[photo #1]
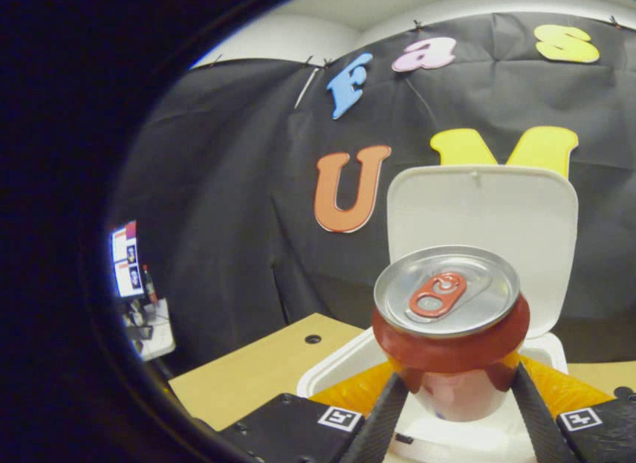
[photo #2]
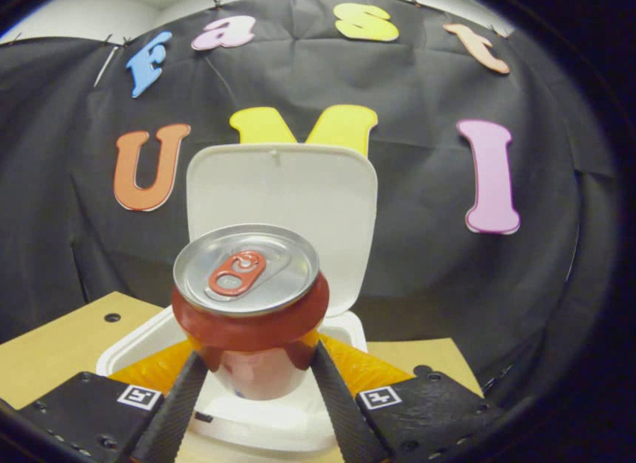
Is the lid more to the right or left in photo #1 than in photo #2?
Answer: right
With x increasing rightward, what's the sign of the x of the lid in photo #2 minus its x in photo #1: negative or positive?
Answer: negative
